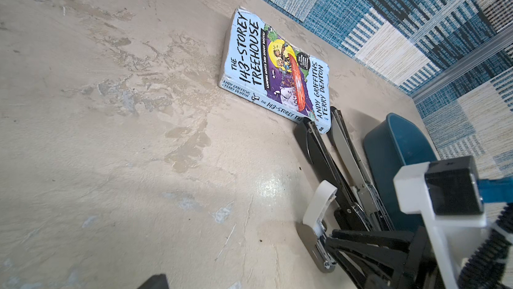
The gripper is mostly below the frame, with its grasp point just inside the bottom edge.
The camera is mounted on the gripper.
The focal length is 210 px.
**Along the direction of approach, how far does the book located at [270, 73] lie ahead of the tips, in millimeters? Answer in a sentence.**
The remaining forward travel before the fingers are even with the book located at [270, 73] is 289 mm.

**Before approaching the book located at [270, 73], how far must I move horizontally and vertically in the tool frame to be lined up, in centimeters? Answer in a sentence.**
Aligning the claw with the book located at [270, 73] in the gripper's own frame takes 1.5 cm right and 6.7 cm up.

